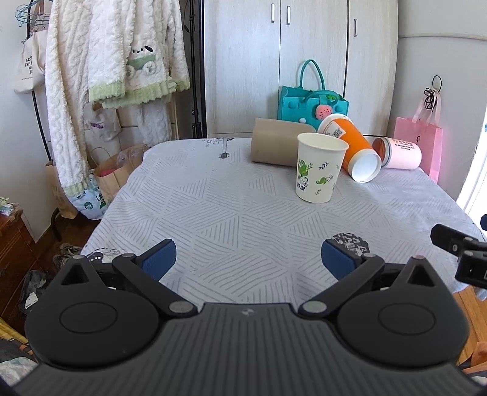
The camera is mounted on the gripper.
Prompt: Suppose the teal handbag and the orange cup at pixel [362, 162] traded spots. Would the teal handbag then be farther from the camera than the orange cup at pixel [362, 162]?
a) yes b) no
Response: b) no

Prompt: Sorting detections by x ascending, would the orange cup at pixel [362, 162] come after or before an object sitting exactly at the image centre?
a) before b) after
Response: b) after

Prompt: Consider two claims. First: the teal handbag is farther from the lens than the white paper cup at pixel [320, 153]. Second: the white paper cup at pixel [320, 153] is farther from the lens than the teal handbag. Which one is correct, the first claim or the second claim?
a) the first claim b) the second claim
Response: a) the first claim

